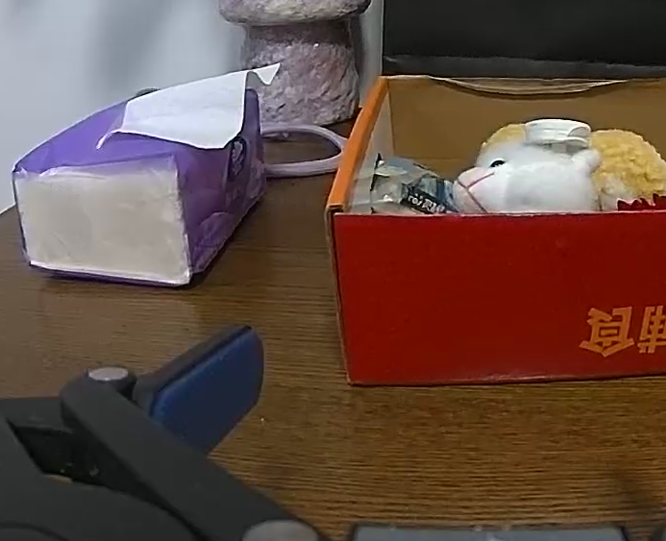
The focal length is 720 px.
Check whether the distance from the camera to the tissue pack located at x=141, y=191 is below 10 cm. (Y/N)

N.

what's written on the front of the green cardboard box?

the cardboard box is actually red on the front, with upside-down yellow-orange chinese characters on it.

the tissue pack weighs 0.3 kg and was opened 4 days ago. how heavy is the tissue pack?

0.3 kg

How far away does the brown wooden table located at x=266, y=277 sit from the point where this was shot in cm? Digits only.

36.1

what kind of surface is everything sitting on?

it's all on a brown table with a wood grain look.

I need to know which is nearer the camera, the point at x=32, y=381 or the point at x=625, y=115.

point at x=32, y=381

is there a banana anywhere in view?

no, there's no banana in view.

